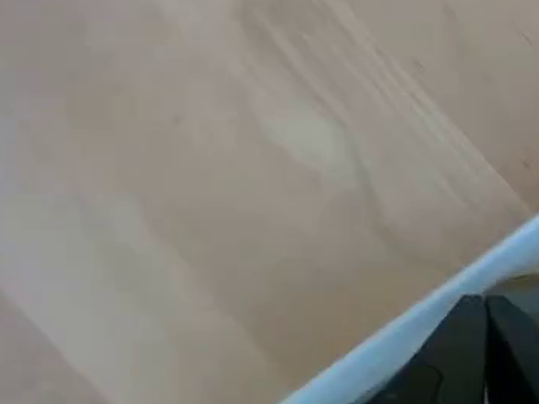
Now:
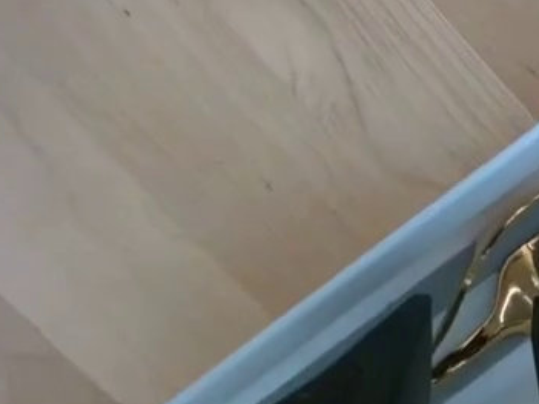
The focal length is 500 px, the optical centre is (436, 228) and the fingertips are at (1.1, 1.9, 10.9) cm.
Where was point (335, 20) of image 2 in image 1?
[354, 121]
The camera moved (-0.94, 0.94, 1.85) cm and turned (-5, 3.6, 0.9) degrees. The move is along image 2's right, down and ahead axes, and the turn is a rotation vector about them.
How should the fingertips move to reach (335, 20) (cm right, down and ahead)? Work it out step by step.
Same point in image 1: (354, 121)
Lens distortion: small
With the camera's turn undone = (354, 121) rotated by (5, -3.6, -0.9) degrees = (317, 74)
Shift in y = 74 − 20 = 54 px
Pixels from centre = 74 − 228 = -154 px
Depth = (focal length × move down − pixels from centre × move ahead) / shift = (500 × 0.94 − (-154) × 1.85) / 54 = (470 − (-284.9)) / 54 = 754.9 / 54 = 14.0 cm
Right of the camera = (x − centre x) × depth / focal length = (335 − 436) × 14.0 / 500 = -2.8 cm
Down from the camera = (y − centre y) × depth / focal length = (20 − 228) × 14.0 / 500 = -5.8 cm
Offset = (right, down, depth) − fingertips = (-2.8, -5.8, 14.0) − (1.1, 1.9, 10.9) = (-3.9, -7.7, 3.1) cm
Between the fingers? no
